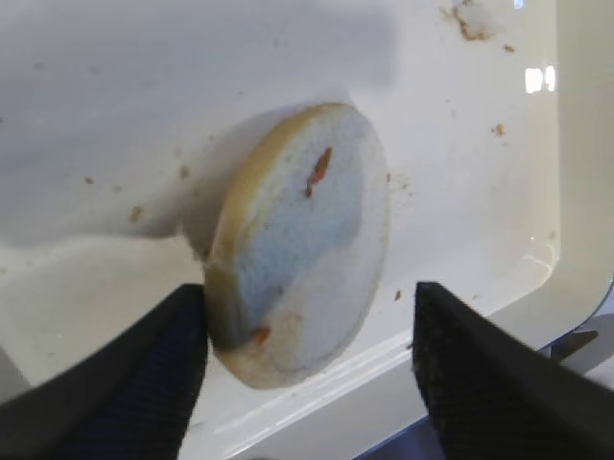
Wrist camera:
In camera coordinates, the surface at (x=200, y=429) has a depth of nineteen centimetres.
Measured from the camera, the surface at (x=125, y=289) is sixteen centimetres away.
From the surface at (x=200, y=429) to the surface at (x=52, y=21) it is sixteen centimetres.
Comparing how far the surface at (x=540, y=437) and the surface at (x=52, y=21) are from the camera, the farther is the surface at (x=52, y=21).
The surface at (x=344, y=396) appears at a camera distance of twenty-two centimetres.
